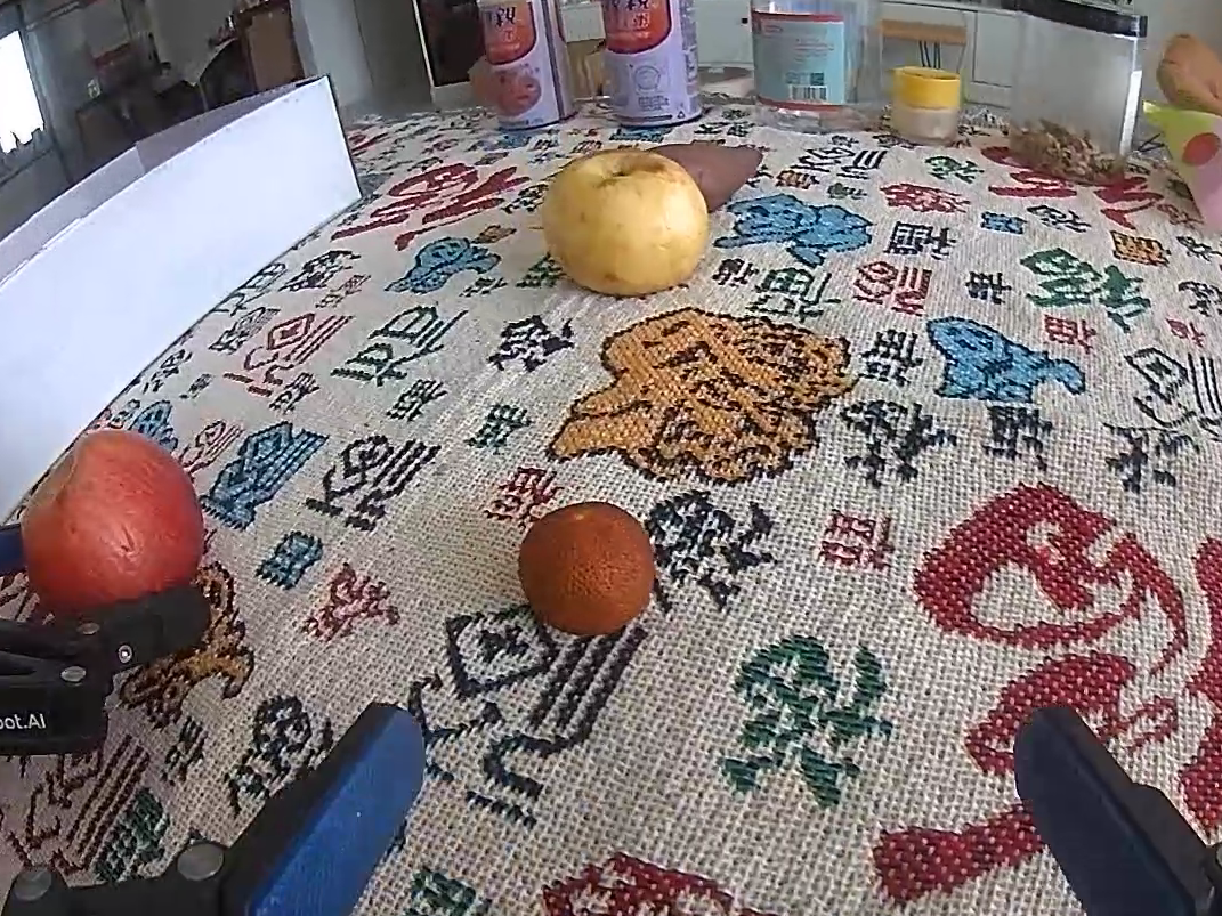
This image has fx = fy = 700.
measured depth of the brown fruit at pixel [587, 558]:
15.3 cm.
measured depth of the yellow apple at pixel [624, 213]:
24.5 cm.
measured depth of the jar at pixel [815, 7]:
36.2 cm.
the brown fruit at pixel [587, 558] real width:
3.1 cm.
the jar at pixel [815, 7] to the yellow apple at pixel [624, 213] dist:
25.8 cm.
